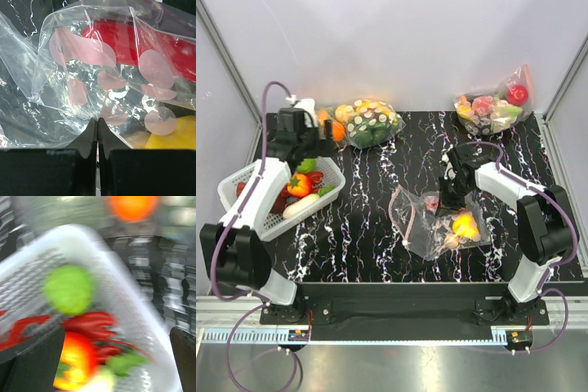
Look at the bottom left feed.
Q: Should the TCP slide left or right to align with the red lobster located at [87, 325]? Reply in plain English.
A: Measured against the claw, the red lobster located at [87, 325] lies left.
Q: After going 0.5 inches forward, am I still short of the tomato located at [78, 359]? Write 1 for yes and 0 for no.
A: 1
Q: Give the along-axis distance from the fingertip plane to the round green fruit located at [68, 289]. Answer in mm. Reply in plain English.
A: Moving straight along its axis, the tool tip reaches the level of the round green fruit located at [68, 289] after 106 millimeters.
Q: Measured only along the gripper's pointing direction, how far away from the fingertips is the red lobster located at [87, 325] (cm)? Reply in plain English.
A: Moving straight along its axis, the tool tip reaches the level of the red lobster located at [87, 325] after 8 centimeters.
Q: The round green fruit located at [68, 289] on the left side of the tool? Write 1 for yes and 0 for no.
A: 1
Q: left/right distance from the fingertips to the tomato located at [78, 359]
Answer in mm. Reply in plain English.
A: The lateral offset of the tomato located at [78, 359] from the gripper fingertips is 52 millimeters to the left.
